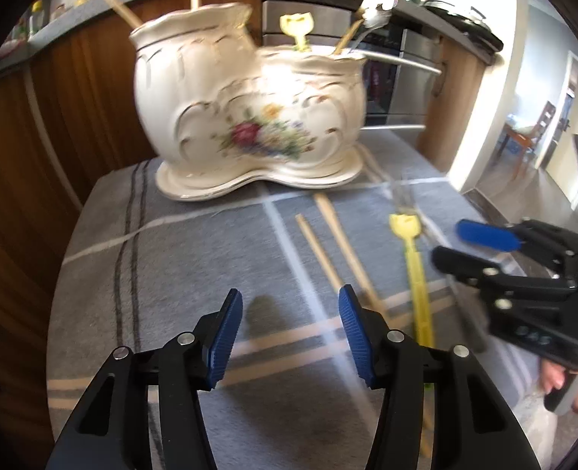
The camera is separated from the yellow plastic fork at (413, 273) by 6 in.
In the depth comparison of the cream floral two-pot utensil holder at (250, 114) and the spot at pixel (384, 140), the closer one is the cream floral two-pot utensil holder at (250, 114).
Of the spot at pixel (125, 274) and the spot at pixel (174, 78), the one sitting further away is the spot at pixel (125, 274).
